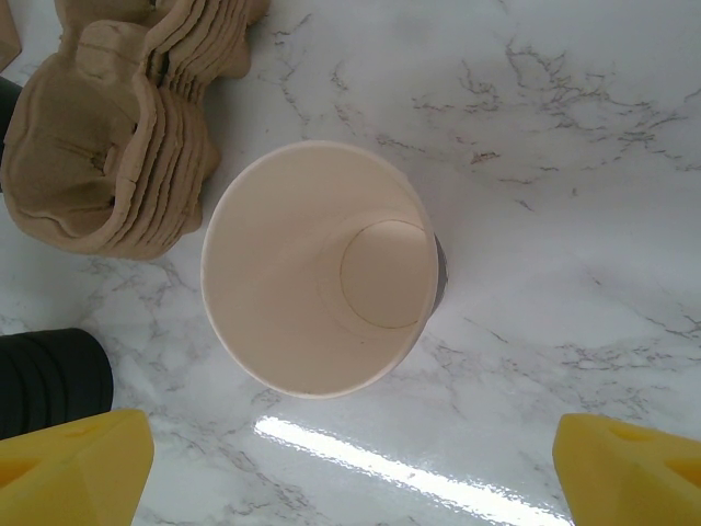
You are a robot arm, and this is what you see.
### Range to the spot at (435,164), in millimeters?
Its depth is about 242 millimetres.

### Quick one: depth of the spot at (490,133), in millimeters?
The depth is 231 millimetres.

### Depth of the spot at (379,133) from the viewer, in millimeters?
I'd estimate 254 millimetres.

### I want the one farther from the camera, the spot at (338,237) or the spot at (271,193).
That's the spot at (338,237).

